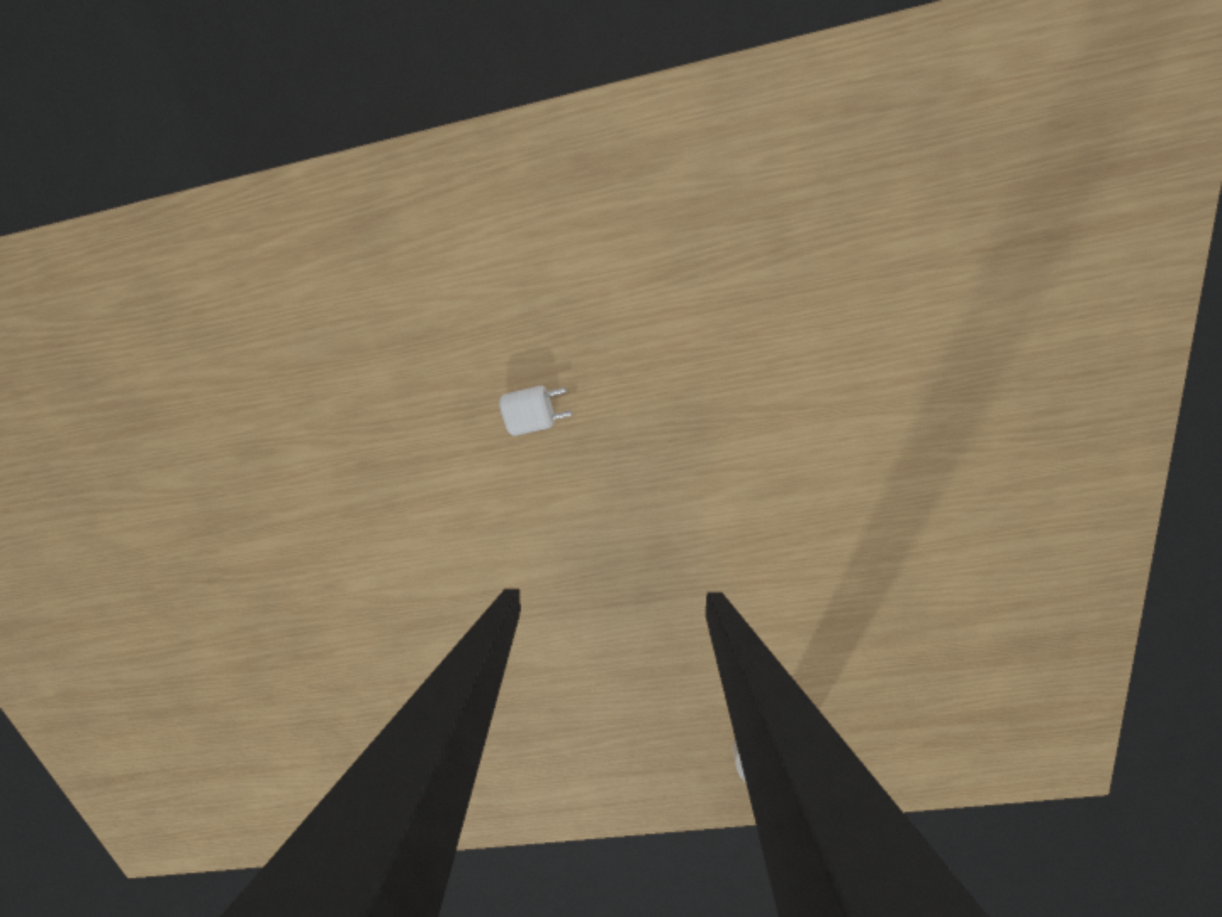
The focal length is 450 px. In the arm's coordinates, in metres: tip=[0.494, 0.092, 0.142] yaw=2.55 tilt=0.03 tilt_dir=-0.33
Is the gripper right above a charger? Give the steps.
Charger: at (530, 410)
Going straight down, the gripper lands at: (624, 431)
Offset right in the picture ≈ -0.073 m
Offset up in the picture ≈ 0.022 m
Picture right, in the arm's axes = (cos(yaw), sin(yaw)) = (cos(2.55), sin(2.55)) = (-0.830, 0.558)
Picture up, in the arm's axes = (-sin(yaw), cos(yaw)) = (-0.558, -0.830)
Move = offset right * picture right + offset up * picture up = -0.073 * (-0.830, 0.558) + 0.022 * (-0.558, -0.830) = (0.048, -0.059) m
Target = tip + move = (0.494, 0.092) + (0.048, -0.059) = (0.542, 0.033) m
Length of the move = sqrt(0.048^2 + (-0.059)^2) = 0.076 m
Lined up (within 0.02 m)? 0.076 >= 0.02, so no
